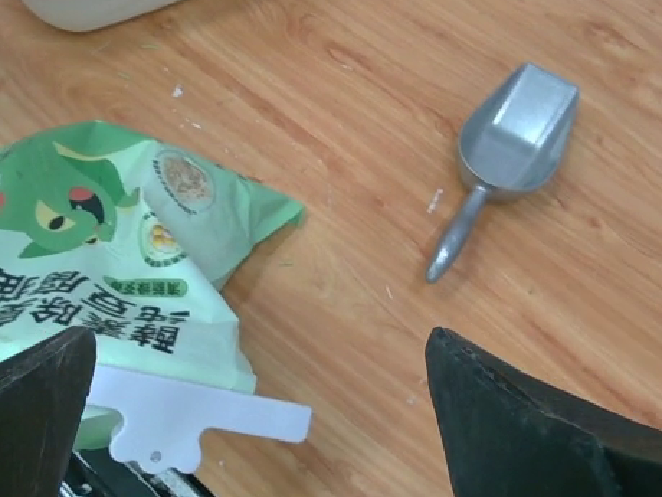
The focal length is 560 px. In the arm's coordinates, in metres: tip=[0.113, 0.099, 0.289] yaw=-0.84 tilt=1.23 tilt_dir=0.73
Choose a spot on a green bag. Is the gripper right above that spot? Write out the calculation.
Green bag: pixel (94, 225)
Spot straight below the gripper: (270, 414)
Offset right in the image: about -0.119 m
Offset up in the image: about 0.127 m
Image right, in the arm's axes = (cos(yaw), sin(yaw)) = (cos(-0.84), sin(-0.84)) = (0.667, -0.745)
Image up, in the arm's axes = (-sin(yaw), cos(yaw)) = (0.745, 0.667)
Move = offset right * image right + offset up * image up = -0.119 * (0.667, -0.745) + 0.127 * (0.745, 0.667) = (0.015, 0.173) m
Target = tip + move = (0.113, 0.099) + (0.015, 0.173) = (0.128, 0.272) m
Distance to move = sqrt(0.015^2 + 0.173^2) = 0.174 m
Lined up (within 0.02 m)? 0.174 >= 0.02, so no
